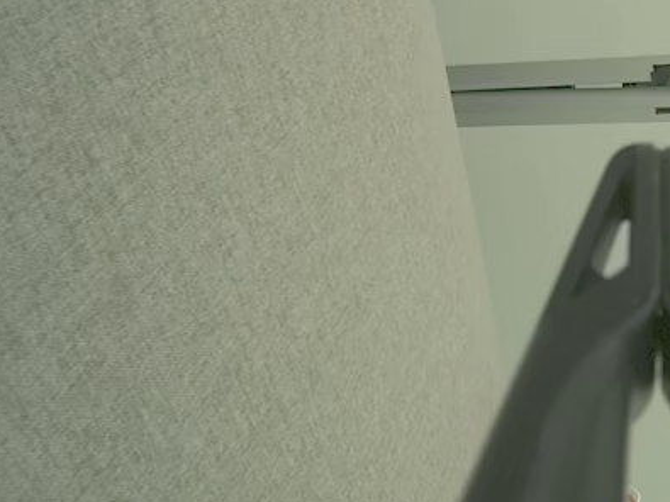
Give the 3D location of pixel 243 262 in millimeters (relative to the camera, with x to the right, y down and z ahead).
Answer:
(-26, 3, 281)

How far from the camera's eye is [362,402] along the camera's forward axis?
1.173ft

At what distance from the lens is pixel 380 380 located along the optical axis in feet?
1.221

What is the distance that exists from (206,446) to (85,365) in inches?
2.18

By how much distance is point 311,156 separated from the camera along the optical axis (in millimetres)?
316

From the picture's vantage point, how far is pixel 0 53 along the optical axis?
201 millimetres

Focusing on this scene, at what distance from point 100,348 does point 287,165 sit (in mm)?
93

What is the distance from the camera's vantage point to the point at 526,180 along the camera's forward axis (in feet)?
2.719

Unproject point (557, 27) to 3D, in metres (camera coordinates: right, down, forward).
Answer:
(0.194, -0.203, 0.732)

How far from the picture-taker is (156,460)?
25.3cm

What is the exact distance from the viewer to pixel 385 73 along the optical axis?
37.3 centimetres

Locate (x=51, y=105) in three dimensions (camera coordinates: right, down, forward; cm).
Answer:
(-6.1, -3.4, 21.4)

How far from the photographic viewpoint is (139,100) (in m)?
0.237

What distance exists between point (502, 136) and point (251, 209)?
0.566 m

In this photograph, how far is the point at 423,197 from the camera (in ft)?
1.381
